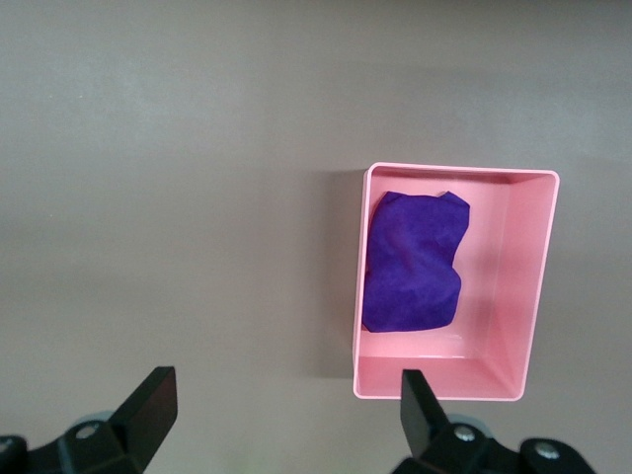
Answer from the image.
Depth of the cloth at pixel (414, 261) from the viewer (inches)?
22.3 in.
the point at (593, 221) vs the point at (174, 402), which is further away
The point at (593, 221).
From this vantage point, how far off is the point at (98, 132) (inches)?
21.4 in.
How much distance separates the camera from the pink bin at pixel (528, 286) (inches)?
20.6 in.
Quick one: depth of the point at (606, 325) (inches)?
24.4 in.
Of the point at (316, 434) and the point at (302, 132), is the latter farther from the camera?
No.
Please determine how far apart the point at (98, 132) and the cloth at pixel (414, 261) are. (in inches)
19.4 in.
